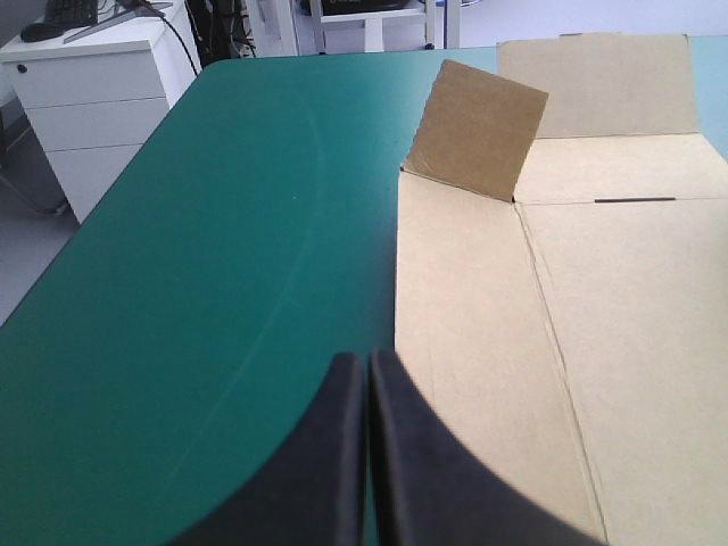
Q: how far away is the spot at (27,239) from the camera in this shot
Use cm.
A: 182.5 centimetres
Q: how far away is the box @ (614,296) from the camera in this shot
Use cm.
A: 36.1 centimetres
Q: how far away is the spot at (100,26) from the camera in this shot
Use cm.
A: 150.4 centimetres
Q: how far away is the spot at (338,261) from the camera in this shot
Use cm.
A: 41.1 centimetres
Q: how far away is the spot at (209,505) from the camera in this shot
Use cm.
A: 27.8 centimetres
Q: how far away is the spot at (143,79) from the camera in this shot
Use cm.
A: 149.8 centimetres
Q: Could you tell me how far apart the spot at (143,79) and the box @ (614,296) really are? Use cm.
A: 143.3 centimetres
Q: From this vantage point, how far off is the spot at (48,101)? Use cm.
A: 151.0 centimetres
